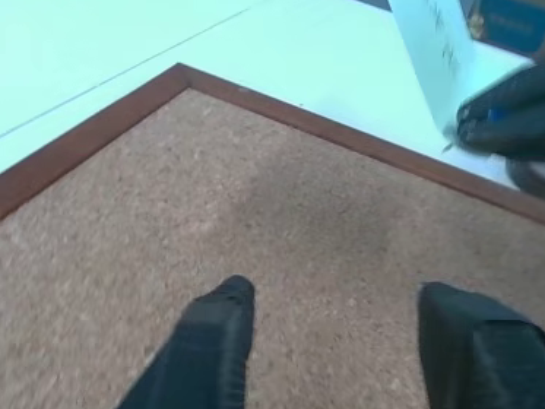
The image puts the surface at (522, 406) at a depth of 6.2 cm.
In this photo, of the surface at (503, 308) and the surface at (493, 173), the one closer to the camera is the surface at (503, 308).
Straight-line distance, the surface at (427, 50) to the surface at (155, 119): 14.6 cm.
